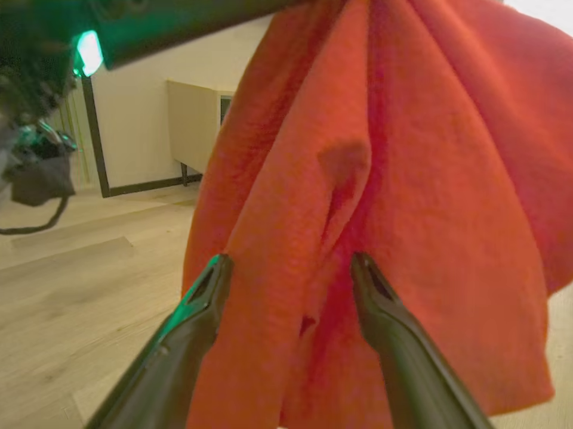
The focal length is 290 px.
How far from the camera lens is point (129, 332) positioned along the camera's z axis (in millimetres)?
721

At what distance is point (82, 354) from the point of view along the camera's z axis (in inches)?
25.62

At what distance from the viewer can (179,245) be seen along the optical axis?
1.093 metres

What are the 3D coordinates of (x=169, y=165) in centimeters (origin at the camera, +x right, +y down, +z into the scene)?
(-61.4, -25.5, 156.2)

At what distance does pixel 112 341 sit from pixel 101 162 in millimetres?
935

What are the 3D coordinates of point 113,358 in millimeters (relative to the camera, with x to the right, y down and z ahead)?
(-386, 321, 654)

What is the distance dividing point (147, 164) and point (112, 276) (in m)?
0.747

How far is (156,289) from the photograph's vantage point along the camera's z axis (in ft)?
2.848

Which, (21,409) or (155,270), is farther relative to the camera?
(155,270)

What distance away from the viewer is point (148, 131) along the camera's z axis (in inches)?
56.03

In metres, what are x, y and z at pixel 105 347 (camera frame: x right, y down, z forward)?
(-0.415, 0.306, 0.674)

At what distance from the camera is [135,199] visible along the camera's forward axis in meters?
1.405

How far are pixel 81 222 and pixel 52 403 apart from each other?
0.803 m

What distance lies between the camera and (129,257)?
0.992m

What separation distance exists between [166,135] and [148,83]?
0.251 m

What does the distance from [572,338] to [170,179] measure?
5.796 feet

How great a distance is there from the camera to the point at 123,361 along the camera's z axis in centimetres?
64.6

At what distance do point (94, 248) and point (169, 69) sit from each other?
0.873 meters

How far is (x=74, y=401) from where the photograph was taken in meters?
0.554
